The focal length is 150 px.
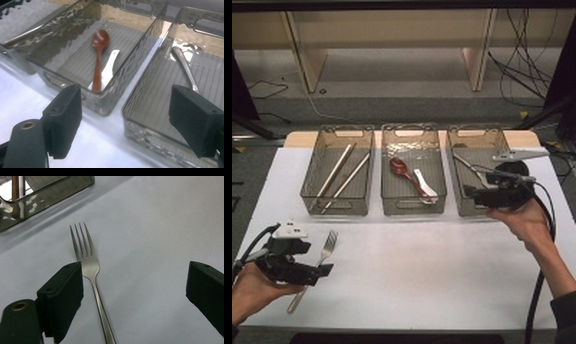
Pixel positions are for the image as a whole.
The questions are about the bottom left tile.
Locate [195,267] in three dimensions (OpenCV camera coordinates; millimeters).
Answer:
(49, 5, 85)

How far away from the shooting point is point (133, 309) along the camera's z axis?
0.17 meters

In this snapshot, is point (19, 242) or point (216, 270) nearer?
point (216, 270)

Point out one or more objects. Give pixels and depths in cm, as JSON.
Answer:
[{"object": "fork", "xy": [90, 277], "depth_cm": 17.8}, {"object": "white table", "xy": [171, 228], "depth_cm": 20.4}]

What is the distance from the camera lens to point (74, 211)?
8.30 inches

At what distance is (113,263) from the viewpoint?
0.18m

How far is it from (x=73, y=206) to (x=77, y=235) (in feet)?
0.16

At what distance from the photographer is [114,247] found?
192 millimetres

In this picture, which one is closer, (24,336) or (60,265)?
(24,336)

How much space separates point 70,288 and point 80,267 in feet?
0.06

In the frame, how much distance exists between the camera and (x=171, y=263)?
186mm

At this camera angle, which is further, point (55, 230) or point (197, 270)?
point (55, 230)

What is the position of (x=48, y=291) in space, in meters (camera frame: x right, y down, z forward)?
(-0.028, 0.014, 0.068)

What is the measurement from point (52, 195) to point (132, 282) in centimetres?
14.7

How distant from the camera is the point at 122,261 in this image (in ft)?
0.61

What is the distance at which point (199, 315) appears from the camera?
0.17m

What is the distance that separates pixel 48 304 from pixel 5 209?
0.16 metres

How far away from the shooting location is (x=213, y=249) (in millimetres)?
194
